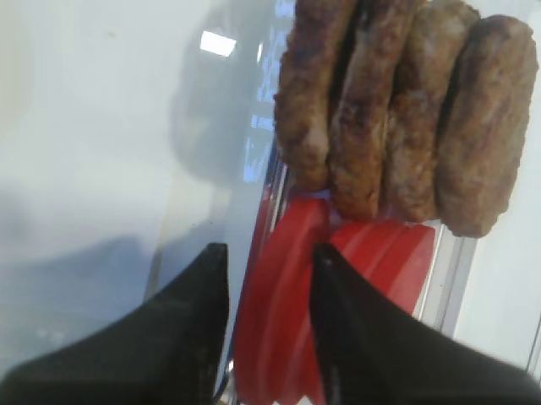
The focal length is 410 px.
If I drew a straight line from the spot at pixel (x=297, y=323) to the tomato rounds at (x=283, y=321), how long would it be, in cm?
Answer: 0.4 centimetres
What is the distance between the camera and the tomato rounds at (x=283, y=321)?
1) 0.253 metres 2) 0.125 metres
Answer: 2)
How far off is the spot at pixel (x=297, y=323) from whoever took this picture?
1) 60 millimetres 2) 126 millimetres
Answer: 2)
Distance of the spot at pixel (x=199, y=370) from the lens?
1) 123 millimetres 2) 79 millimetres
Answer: 2)
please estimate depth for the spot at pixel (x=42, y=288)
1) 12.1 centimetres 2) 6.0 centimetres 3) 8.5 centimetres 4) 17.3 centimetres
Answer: 4)
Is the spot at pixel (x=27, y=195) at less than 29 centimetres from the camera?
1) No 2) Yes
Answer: 2)
